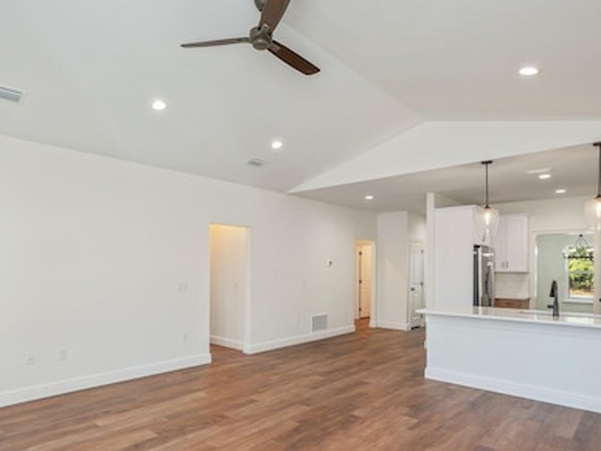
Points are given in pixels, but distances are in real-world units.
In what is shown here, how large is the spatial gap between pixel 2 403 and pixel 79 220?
83.0 inches

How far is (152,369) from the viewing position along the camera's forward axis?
523 cm

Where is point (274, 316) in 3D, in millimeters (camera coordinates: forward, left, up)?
(7176, 494, -1609)

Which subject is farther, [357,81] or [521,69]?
[357,81]

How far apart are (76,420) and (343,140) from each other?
14.9 ft

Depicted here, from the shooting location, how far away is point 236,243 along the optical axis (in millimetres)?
7114

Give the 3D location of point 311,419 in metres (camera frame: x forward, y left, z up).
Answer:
(3.88, -0.09, -1.86)

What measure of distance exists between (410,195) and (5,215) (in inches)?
239

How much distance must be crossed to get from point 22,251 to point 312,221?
16.6 feet

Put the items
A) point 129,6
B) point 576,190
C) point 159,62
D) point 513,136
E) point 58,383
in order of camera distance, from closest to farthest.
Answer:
point 129,6 < point 159,62 < point 58,383 < point 513,136 < point 576,190

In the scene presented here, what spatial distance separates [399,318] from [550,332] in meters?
4.70

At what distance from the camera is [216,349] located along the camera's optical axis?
275 inches

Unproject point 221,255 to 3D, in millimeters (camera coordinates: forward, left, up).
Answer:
(7490, 1477, -574)

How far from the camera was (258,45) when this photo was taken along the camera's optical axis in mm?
2767

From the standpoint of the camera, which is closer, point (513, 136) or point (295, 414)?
point (295, 414)

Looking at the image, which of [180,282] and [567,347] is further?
[180,282]

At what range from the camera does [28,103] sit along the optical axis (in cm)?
372

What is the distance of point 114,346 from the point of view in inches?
192

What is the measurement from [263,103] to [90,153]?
6.96ft

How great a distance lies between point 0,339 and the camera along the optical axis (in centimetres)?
392

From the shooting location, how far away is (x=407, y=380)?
17.4 feet

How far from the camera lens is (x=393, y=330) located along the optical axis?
9180mm

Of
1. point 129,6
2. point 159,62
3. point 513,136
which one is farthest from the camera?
point 513,136
